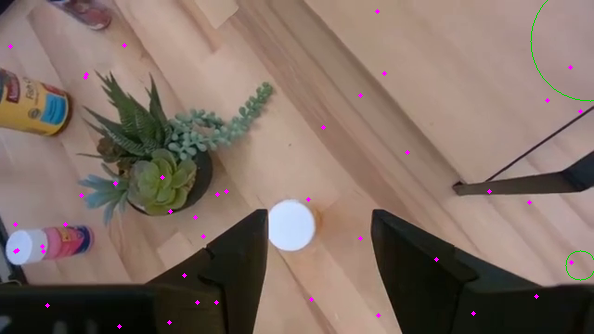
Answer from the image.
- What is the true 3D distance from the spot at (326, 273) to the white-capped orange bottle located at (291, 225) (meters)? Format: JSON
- {"estimate_m": 0.089}
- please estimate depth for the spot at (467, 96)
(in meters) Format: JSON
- {"estimate_m": 0.264}
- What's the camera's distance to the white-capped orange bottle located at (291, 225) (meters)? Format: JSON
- {"estimate_m": 0.268}
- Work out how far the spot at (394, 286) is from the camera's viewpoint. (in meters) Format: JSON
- {"estimate_m": 0.088}
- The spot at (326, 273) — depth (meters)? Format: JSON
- {"estimate_m": 0.323}
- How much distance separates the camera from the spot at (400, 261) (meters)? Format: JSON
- {"estimate_m": 0.083}
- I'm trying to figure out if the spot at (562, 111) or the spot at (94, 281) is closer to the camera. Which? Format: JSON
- {"estimate": "spot at (562, 111)"}
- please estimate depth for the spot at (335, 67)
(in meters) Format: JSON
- {"estimate_m": 0.344}
